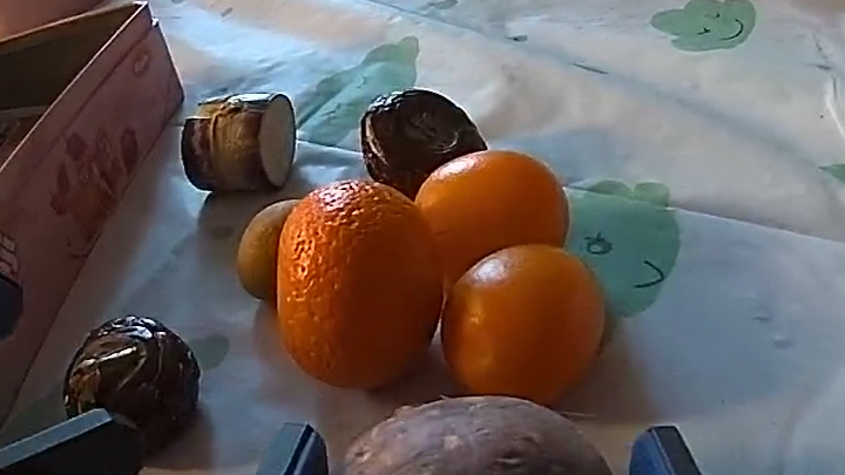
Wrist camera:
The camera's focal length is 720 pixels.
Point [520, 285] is 0.028 m above the tabletop.
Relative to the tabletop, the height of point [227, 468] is 0.000 m.
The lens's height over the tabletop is 0.132 m.
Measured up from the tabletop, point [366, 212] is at 0.041 m.
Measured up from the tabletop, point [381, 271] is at 0.035 m.
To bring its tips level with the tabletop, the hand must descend 0.018 m.
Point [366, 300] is 0.032 m above the tabletop.
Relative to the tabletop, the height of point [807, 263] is 0.000 m.
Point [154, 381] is 0.016 m above the tabletop.
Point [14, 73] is 0.026 m above the tabletop.
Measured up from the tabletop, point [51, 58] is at 0.028 m.
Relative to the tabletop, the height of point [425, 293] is 0.026 m.
